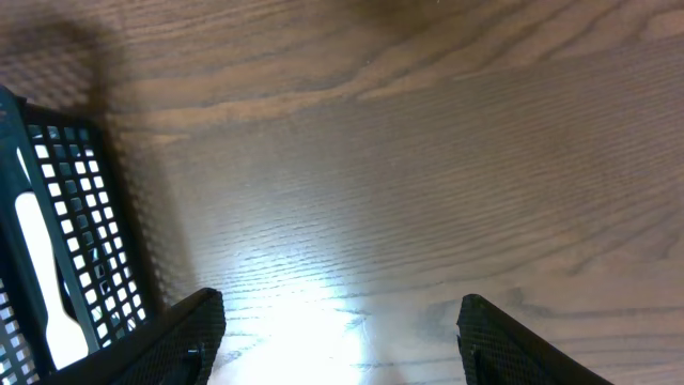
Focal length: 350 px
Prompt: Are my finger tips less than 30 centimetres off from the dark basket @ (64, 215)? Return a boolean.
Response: True

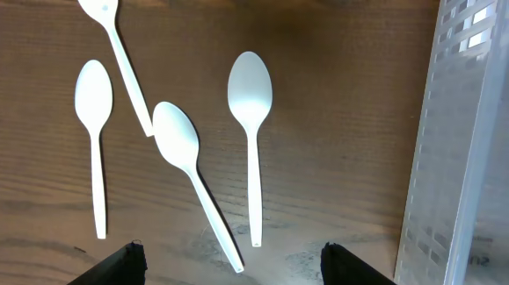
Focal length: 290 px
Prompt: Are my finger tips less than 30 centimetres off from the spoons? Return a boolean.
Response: True

